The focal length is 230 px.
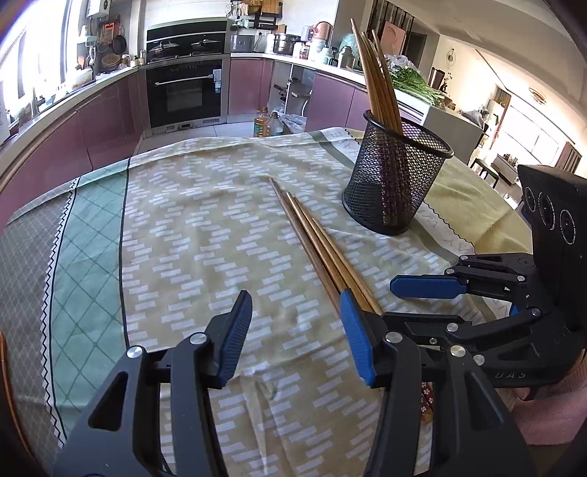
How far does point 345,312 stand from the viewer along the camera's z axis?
106 millimetres

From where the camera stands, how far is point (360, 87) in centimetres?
83.3

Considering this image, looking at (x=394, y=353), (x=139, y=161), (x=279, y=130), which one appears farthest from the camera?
(x=279, y=130)

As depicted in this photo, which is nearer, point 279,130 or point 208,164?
point 208,164

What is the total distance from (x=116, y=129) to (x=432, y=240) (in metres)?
1.70

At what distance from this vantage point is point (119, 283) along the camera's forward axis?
128 millimetres

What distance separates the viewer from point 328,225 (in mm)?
203

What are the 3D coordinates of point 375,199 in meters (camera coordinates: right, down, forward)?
(0.072, -0.034, 0.192)

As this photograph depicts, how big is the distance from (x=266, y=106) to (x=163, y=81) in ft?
3.55

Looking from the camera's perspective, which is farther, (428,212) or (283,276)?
(428,212)

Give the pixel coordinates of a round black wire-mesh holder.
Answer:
(398, 176)

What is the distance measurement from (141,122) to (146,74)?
496 mm

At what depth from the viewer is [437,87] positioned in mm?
846

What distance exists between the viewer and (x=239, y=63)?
1.65 m

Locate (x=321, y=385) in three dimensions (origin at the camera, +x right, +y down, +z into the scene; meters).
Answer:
(0.016, 0.087, 0.112)

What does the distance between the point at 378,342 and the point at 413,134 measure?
214 millimetres

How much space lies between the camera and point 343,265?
169 millimetres

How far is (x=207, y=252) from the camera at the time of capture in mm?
163
